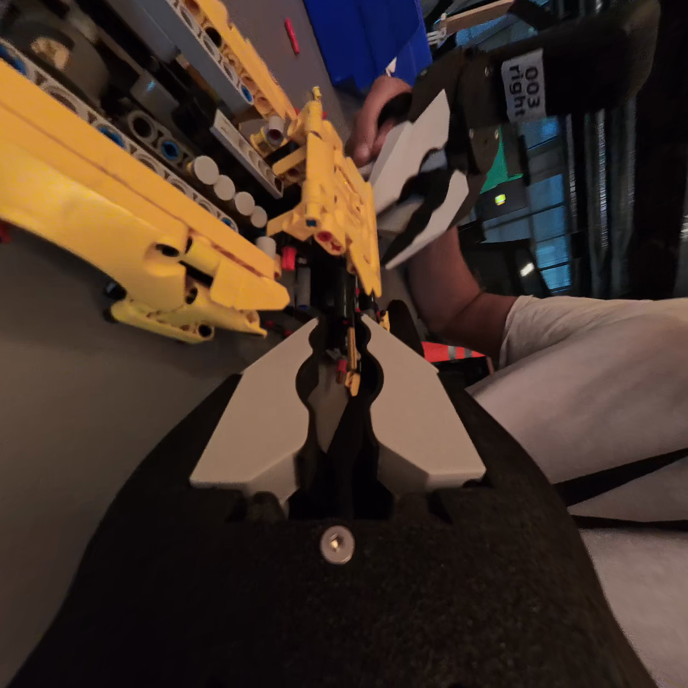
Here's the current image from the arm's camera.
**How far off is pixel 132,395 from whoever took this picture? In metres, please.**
0.10 m

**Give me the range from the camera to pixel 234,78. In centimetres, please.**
11 cm

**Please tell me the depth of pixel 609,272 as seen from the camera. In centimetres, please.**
467 cm

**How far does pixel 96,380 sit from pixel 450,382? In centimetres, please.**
11 cm

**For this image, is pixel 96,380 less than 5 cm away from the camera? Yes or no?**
no

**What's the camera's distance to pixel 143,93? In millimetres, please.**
88 mm

